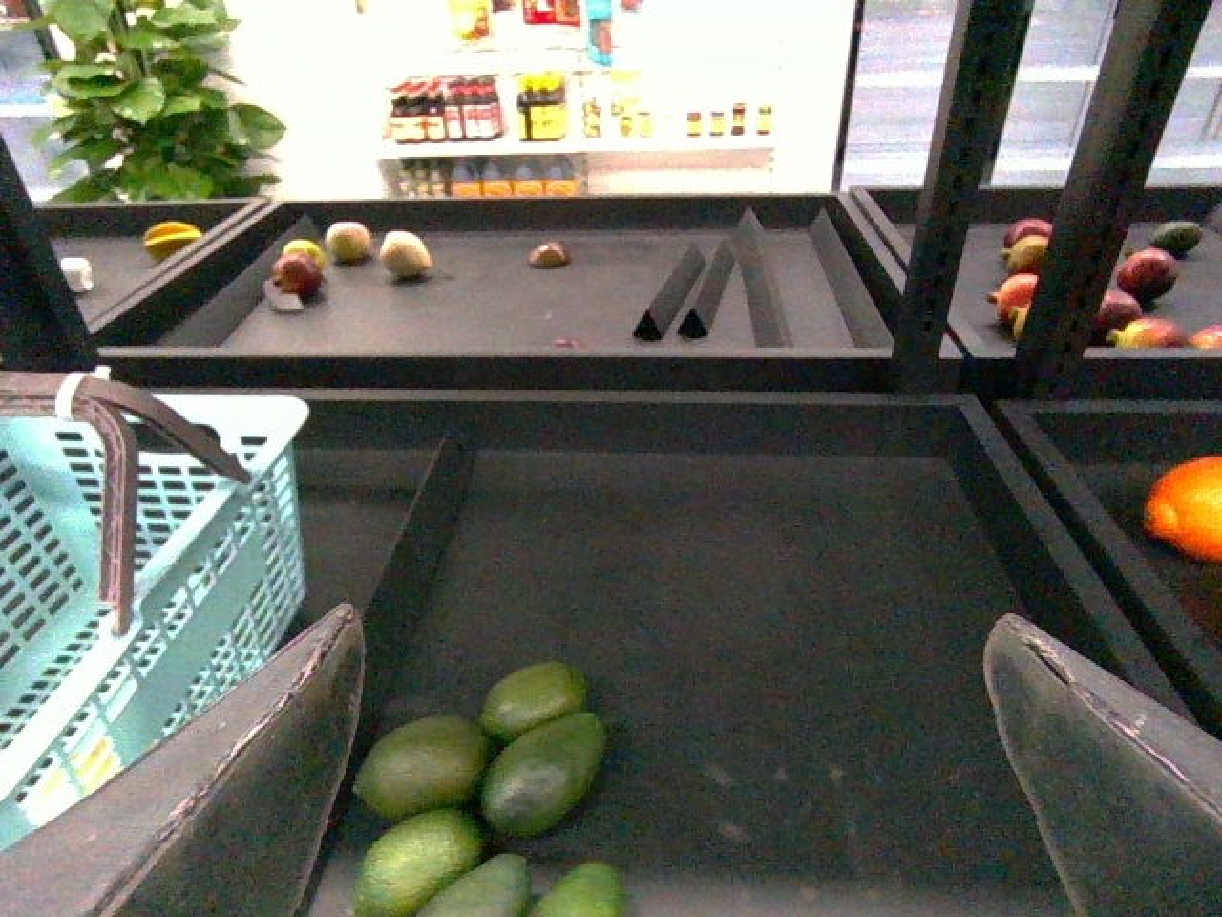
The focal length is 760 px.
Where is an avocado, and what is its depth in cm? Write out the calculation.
Position in the image: (541, 774)
Edges: (492, 825), (599, 718)
Apparent size = sqrt((599 - 492)**2 + (825 - 718)**2) = 151 px
True size ~ 10.2 cm
Distance = focal length * true size / apparent size = 760 * 10.2 / 151 = 51.3 cm
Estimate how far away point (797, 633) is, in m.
0.65
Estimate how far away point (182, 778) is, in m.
0.07
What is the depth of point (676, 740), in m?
0.56
